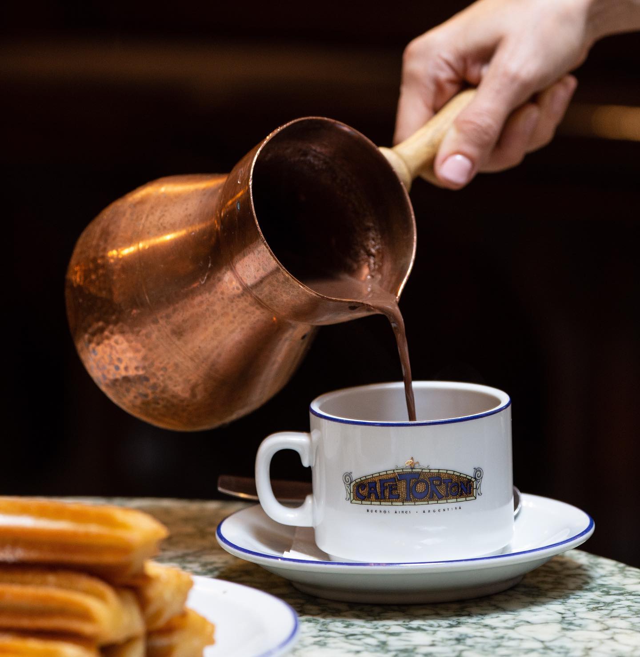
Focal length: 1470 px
### Which of the spot at (3, 533) or the white ceramic cup is the shorter distance from the camera?
The spot at (3, 533), I think.

### For this image, determine the depth of the white saucer at (410, 577). Use inches.
It's roughly 21.9 inches from the lens.

### 50 inches: is the copper pot farther than that from the camera?
No.

